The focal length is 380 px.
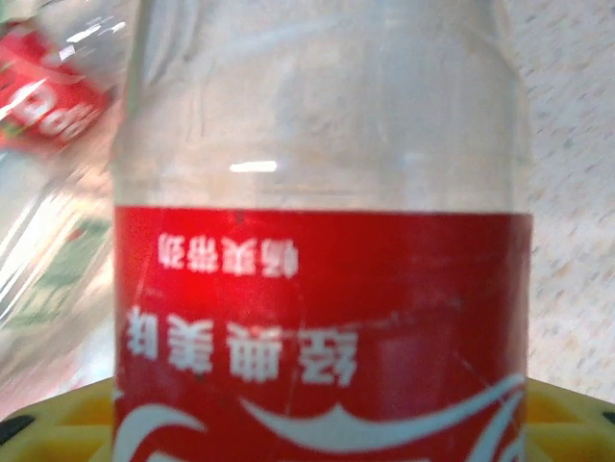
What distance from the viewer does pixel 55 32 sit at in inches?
7.89

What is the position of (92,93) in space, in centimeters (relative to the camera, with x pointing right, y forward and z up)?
(-12.5, 21.5, 8.1)

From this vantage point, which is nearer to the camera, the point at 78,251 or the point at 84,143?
the point at 78,251

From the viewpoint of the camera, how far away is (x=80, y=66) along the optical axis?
20.5 cm

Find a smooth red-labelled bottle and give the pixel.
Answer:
(322,290)

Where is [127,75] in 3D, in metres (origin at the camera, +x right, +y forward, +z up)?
(-0.115, 0.236, 0.101)

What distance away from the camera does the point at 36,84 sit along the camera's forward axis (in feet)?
0.635

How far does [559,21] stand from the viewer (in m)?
0.187

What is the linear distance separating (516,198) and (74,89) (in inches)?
9.43

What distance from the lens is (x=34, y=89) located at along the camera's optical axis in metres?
0.194

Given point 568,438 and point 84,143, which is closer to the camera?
point 568,438

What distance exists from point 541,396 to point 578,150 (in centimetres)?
15.8

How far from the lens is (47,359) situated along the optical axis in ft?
0.772

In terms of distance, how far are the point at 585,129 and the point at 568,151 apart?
1.3cm

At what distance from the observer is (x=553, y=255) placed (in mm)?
177

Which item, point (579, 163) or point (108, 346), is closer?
point (579, 163)

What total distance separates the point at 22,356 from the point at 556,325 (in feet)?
1.015

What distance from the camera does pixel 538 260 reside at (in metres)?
0.178
